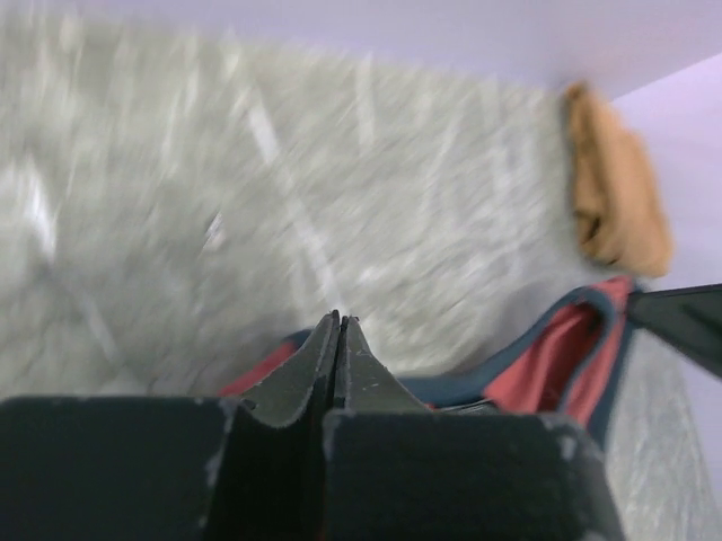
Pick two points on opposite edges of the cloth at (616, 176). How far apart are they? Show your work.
Physical span ≈ 18.4 cm
Edge pixels: (607, 103), (628, 269)
Span in pixels = sqrt((628 - 607)^2 + (269 - 103)^2) = 167 px
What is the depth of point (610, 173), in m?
0.438
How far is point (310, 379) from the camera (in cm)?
9.0
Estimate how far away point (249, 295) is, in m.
0.190
